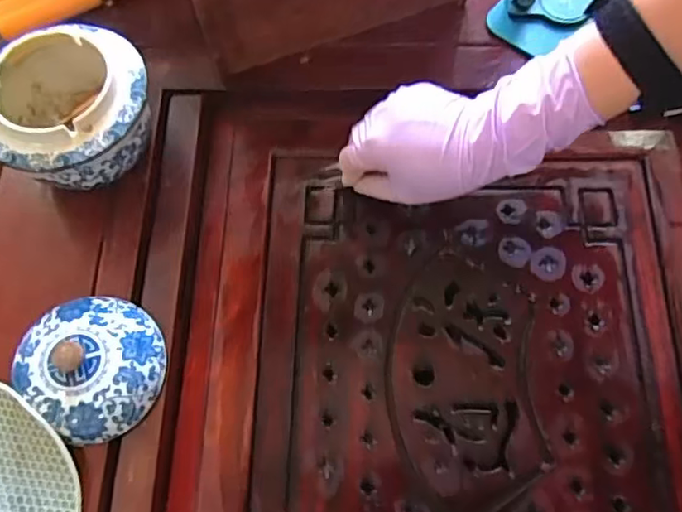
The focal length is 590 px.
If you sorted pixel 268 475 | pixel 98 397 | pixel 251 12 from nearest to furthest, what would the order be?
pixel 98 397
pixel 268 475
pixel 251 12

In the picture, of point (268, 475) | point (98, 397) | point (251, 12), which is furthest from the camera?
point (251, 12)

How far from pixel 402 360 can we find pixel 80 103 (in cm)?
31.8

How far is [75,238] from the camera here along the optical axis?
449 mm

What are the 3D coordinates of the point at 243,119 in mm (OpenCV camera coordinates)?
(-83, -115, 513)

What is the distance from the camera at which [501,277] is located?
45.9 centimetres

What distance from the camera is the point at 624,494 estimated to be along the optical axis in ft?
1.29

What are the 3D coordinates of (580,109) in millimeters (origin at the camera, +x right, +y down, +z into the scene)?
(141, -85, 355)

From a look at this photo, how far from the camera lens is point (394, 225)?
1.570 feet

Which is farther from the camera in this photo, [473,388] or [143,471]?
[473,388]

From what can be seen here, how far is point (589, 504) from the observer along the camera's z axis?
1.289 feet

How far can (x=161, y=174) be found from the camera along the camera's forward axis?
47.9cm

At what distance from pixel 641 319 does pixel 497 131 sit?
19.3cm

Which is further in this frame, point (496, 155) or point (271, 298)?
point (271, 298)

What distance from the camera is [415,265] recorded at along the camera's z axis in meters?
0.47

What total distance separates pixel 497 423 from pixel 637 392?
104 millimetres

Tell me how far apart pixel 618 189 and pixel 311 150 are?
0.25 meters

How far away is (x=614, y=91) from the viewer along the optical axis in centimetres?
34.7

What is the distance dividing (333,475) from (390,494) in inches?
1.59

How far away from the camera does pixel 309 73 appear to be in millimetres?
500

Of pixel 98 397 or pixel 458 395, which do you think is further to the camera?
pixel 458 395

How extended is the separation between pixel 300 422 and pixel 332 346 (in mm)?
60

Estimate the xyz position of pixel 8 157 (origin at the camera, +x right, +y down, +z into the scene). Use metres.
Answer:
(-0.216, -0.063, 0.392)
